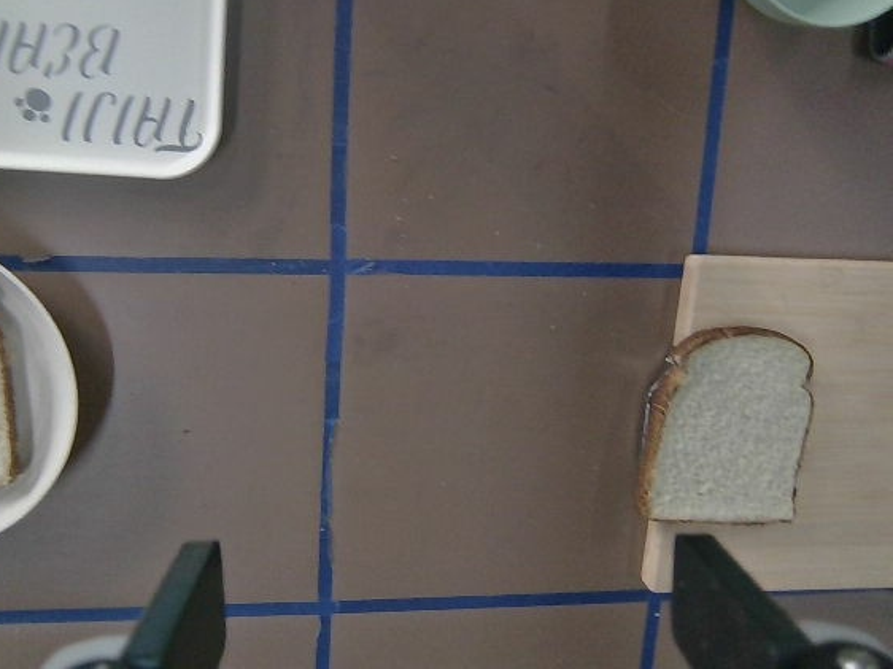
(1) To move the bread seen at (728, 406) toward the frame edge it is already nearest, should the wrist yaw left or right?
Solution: left
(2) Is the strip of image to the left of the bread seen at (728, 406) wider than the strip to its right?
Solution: yes
